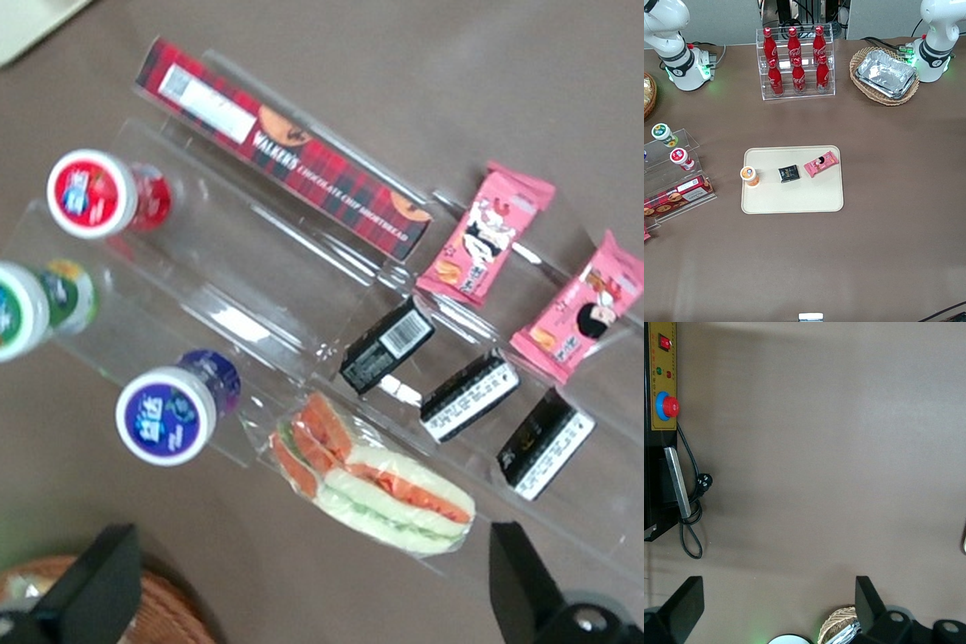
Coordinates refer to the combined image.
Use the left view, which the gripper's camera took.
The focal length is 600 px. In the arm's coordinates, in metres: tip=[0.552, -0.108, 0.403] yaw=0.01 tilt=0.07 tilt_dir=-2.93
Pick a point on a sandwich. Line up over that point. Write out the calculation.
Sandwich: pixel (377, 476)
Where the gripper would land: (373, 344)
Gap right in the image ≈ 0.006 m
Gap up in the image ≈ -0.059 m
Image right, in the arm's axes = (cos(yaw), sin(yaw)) = (cos(0.01), sin(0.01)) = (1.000, 0.010)
Image up, in the arm's axes = (-sin(yaw), cos(yaw)) = (-0.010, 1.000)
Move = gap right × image right + gap up × image up = 0.006 × (1.000, 0.010) + (-0.059) × (-0.010, 1.000) = (0.007, -0.059) m
Target = tip + move = (0.552, -0.108) + (0.007, -0.059) = (0.559, -0.167) m
Distance to move = √(0.007² + (-0.059)²) = 0.059 m
Lined up before the move (within 0.02 m)? 0.059 ≥ 0.02, so no
